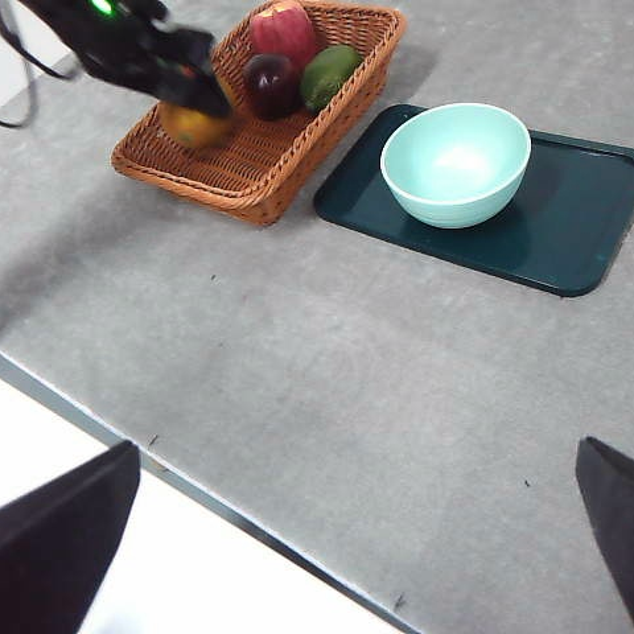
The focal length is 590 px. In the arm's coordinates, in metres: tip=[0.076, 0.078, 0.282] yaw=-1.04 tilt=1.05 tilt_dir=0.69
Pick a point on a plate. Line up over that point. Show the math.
Plate: at (572, 225)
Where the gripper would land: below the picture
Gap right in the picture ~ 0.110 m
Gap up in the picture ~ 0.306 m
Picture right, in the arm's axes = (cos(yaw), sin(yaw)) = (cos(-1.04), sin(-1.04)) = (0.506, -0.862)
Picture up, in the arm's axes = (-sin(yaw), cos(yaw)) = (0.862, 0.506)
Move = gap right * picture right + gap up * picture up = 0.110 * (0.506, -0.862) + 0.306 * (0.862, 0.506) = (0.319, 0.060) m
Target = tip + move = (0.076, 0.078) + (0.319, 0.060) = (0.395, 0.138) m
Distance to move = sqrt(0.319**2 + 0.060**2) = 0.325 m
Lined up before the move (within 0.02 m)? 0.325 >= 0.02, so no
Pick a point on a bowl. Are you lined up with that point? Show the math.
Bowl: at (457, 161)
Where the gripper would land: below the picture
Gap right in the picture ~ 0.027 m
Gap up in the picture ~ 0.380 m
Picture right, in the arm's axes = (cos(yaw), sin(yaw)) = (cos(-1.04), sin(-1.04)) = (0.506, -0.862)
Picture up, in the arm's axes = (-sin(yaw), cos(yaw)) = (0.862, 0.506)
Move = gap right * picture right + gap up * picture up = 0.027 * (0.506, -0.862) + 0.380 * (0.862, 0.506) = (0.341, 0.169) m
Target = tip + move = (0.076, 0.078) + (0.341, 0.169) = (0.417, 0.247) m
Distance to move = sqrt(0.341**2 + 0.169**2) = 0.381 m
Lined up (within 0.02 m)? 0.381 >= 0.02, so no
